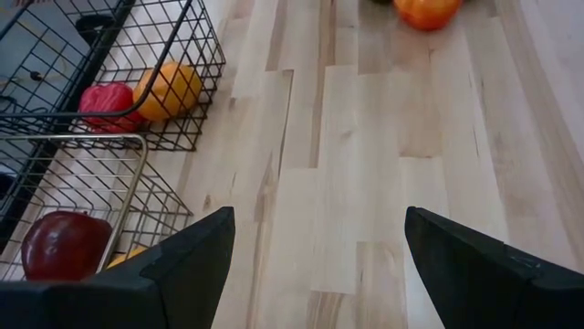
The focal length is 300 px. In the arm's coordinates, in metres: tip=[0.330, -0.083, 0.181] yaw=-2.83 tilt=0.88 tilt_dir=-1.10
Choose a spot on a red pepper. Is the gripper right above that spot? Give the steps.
Red pepper: pixel (106, 99)
Going straight down, the gripper lands at: (345, 288)
Gap right in the image ≈ -0.279 m
Gap up in the image ≈ 0.222 m
Image right, in the arm's axes = (cos(yaw), sin(yaw)) = (cos(-2.83), sin(-2.83)) = (-0.952, -0.307)
Image up, in the arm's axes = (-sin(yaw), cos(yaw)) = (0.307, -0.952)
Move = gap right * image right + gap up * image up = -0.279 * (-0.952, -0.307) + 0.222 * (0.307, -0.952) = (0.334, -0.126) m
New position = tip + move = (0.330, -0.083) + (0.334, -0.126) = (0.664, -0.209) m
Distance to move = sqrt(0.334^2 + (-0.126)^2) = 0.357 m
Lined up (within 0.02 m)? 0.357 >= 0.02, so no
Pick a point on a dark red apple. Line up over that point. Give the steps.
Dark red apple: pixel (65, 246)
Going straight down, the gripper lands at: (345, 288)
Gap right in the image ≈ -0.266 m
Gap up in the image ≈ 0.037 m
Image right, in the arm's axes = (cos(yaw), sin(yaw)) = (cos(-2.83), sin(-2.83)) = (-0.952, -0.307)
Image up, in the arm's axes = (-sin(yaw), cos(yaw)) = (0.307, -0.952)
Move = gap right * image right + gap up * image up = -0.266 * (-0.952, -0.307) + 0.037 * (0.307, -0.952) = (0.265, 0.046) m
New position = tip + move = (0.330, -0.083) + (0.265, 0.046) = (0.595, -0.037) m
Distance to move = sqrt(0.265^2 + 0.046^2) = 0.269 m
Already lined up (within 0.02 m)? 0.269 >= 0.02, so no
